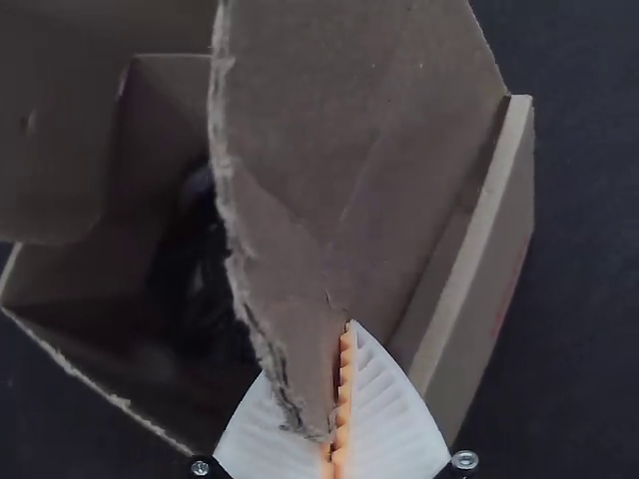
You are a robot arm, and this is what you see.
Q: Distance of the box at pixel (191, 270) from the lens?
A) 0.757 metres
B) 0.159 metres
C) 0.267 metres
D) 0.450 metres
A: C
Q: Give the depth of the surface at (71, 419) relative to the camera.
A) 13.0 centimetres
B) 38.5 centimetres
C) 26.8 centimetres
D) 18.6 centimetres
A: C
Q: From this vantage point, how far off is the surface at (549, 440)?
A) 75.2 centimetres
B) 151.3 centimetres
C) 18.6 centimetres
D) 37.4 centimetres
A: C
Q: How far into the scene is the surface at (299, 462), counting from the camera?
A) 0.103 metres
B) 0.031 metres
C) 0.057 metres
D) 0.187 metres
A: A
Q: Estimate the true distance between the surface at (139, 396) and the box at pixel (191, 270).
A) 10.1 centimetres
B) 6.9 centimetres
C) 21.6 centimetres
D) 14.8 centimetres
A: A
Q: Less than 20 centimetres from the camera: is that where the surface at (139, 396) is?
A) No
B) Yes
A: B
